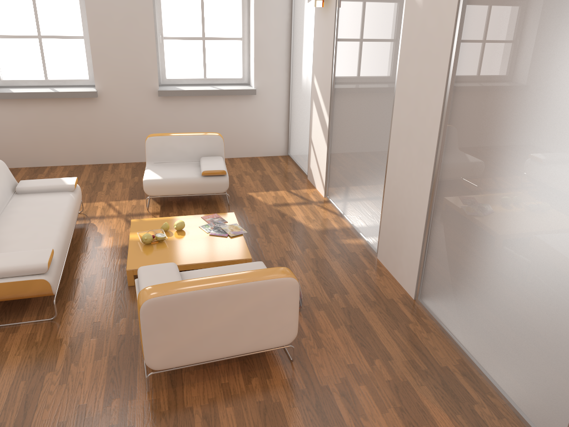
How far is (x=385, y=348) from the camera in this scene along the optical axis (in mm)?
3287

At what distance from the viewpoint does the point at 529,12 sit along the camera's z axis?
8.11 ft

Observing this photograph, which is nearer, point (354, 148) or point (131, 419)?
point (131, 419)

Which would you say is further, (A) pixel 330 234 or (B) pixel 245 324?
(A) pixel 330 234

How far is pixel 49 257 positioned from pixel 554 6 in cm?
338

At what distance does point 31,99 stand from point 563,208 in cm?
623

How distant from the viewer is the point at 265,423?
2.67m

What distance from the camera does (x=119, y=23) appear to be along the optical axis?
245 inches

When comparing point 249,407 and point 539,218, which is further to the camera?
point 249,407

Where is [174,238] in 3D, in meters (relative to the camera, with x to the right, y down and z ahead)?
(-0.98, 0.23, 4.39)

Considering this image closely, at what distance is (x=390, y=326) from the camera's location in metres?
3.52

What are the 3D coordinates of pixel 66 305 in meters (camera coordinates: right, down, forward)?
(-1.62, 0.68, 3.66)

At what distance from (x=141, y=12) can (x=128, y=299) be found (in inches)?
162

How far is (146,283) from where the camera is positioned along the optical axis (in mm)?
3159

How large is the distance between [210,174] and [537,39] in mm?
3584

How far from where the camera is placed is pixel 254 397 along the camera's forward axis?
112 inches

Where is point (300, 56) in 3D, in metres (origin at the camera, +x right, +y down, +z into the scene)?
(0.21, -2.05, 6.44)

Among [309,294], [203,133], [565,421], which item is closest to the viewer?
[565,421]

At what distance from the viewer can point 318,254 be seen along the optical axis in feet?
14.8

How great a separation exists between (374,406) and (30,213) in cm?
329

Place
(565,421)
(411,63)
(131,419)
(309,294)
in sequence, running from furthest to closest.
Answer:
(309,294) → (411,63) → (131,419) → (565,421)

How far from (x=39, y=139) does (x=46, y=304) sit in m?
3.64

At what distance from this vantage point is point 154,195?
5.29m
